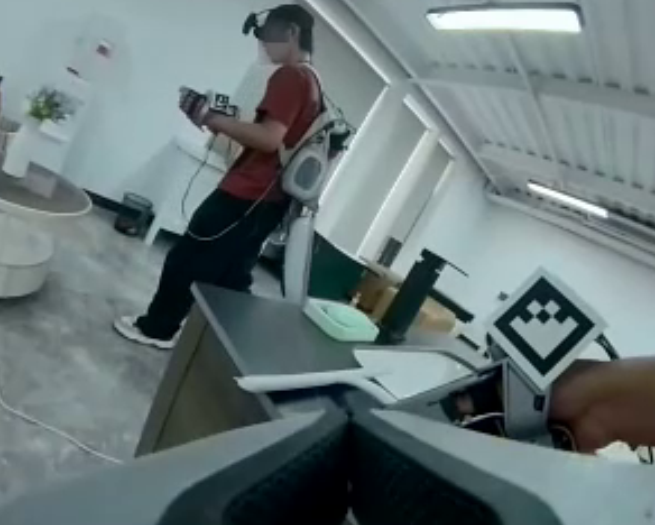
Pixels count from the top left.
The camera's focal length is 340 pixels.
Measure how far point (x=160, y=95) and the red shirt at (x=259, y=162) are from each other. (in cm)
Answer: 194.4 centimetres.
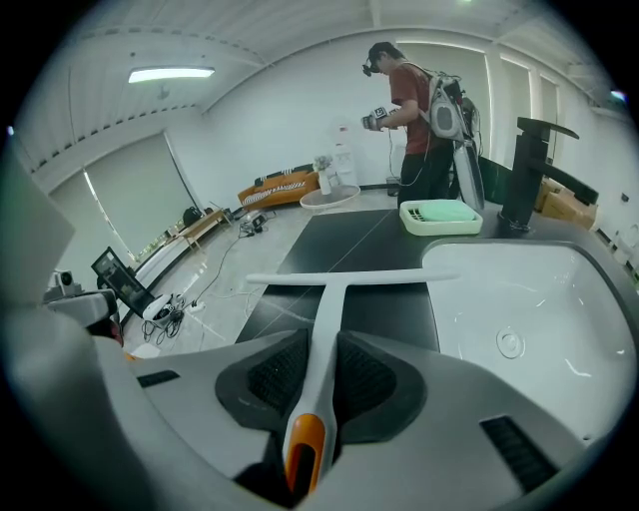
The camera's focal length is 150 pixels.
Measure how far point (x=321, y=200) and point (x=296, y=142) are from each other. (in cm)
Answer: 191.2 centimetres.
